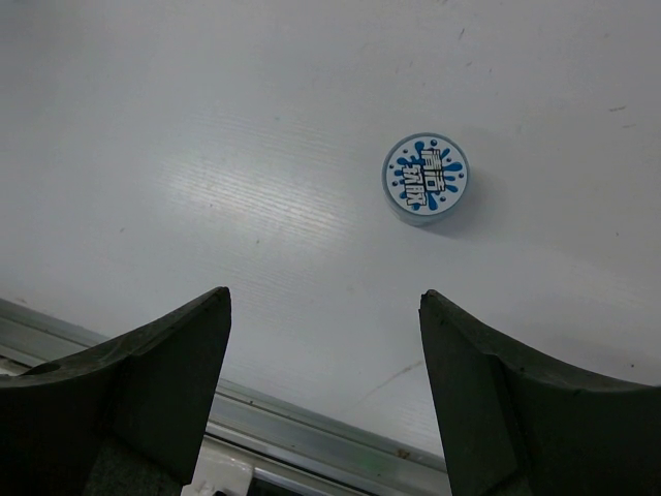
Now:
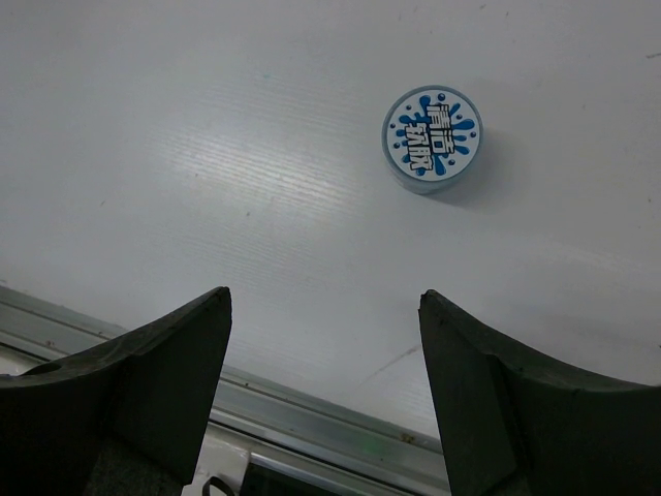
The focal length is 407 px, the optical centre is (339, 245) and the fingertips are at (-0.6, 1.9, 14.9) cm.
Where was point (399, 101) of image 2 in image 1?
[397, 145]
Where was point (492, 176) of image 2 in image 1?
[478, 211]
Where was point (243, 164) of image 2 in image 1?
[254, 196]
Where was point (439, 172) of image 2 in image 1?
[432, 207]
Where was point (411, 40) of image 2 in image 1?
[407, 91]
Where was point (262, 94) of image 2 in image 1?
[273, 134]
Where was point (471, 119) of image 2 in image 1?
[459, 162]
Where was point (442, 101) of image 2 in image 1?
[434, 146]
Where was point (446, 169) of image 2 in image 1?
[438, 205]
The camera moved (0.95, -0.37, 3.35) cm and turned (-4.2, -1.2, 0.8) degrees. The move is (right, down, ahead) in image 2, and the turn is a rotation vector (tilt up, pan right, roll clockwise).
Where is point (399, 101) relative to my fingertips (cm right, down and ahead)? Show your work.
Match in image 1: (397, 145)
Lens distortion: small, but there's too little parallax to triangulate reliably
Depth by eye ≈ 26.0 cm
Right of the camera = (x - centre x) * depth / focal length = (399 - 339) * 26.0 / 407 = 3.8 cm
Down from the camera = (y - centre y) * depth / focal length = (101 - 245) * 26.0 / 407 = -9.2 cm
Offset = (right, down, depth) - fingertips = (3.8, -9.2, 26.0) - (-0.6, 1.9, 14.9) = (4.4, -11.1, 11.1) cm
Between the fingers? no
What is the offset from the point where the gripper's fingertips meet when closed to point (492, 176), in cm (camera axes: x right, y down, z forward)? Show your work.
Match in image 1: (478, 211)
Lens distortion: small
Corrected for the turn = (478, 211) rotated by (4.2, 1.2, -0.8) degrees = (488, 178)
Disparity in x = 488 - 492 = -4 px, too small to triangulate
Depth by eye ≈ 31.8 cm
Right of the camera = (x - centre x) * depth / focal length = (492 - 339) * 31.8 / 407 = 12.0 cm
Down from the camera = (y - centre y) * depth / focal length = (176 - 245) * 31.8 / 407 = -5.4 cm
Offset = (right, down, depth) - fingertips = (12.0, -5.4, 31.8) - (-0.6, 1.9, 14.9) = (12.6, -7.3, 16.9) cm
Between the fingers? no
